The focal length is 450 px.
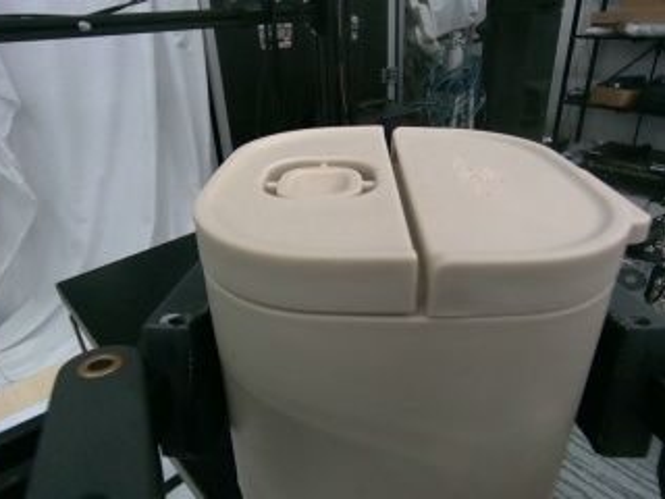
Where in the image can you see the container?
(414,312)

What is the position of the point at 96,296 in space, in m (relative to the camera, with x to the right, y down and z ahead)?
(-0.157, 0.031, 0.304)

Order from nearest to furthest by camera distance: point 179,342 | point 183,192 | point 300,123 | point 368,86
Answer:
point 179,342 → point 183,192 → point 300,123 → point 368,86

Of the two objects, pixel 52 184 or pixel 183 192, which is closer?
pixel 52 184

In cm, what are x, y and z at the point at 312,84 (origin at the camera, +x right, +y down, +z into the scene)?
(-8.8, -75.1, 205.1)

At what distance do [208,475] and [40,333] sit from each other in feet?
5.588

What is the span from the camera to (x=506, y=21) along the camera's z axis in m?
2.031

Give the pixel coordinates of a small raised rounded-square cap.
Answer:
(321, 179)

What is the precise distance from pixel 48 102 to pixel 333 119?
93.7cm

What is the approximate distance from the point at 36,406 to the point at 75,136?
129.6 cm

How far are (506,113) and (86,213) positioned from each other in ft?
6.239

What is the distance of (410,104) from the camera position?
216.3 cm

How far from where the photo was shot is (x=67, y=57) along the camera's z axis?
147.3 cm

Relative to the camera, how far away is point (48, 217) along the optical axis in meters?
1.560

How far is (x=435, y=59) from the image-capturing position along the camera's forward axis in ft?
8.025

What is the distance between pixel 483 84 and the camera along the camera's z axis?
2220 millimetres

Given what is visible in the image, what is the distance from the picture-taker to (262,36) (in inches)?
72.62

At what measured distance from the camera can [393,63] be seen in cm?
240.7

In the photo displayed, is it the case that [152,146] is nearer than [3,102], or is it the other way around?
[3,102]
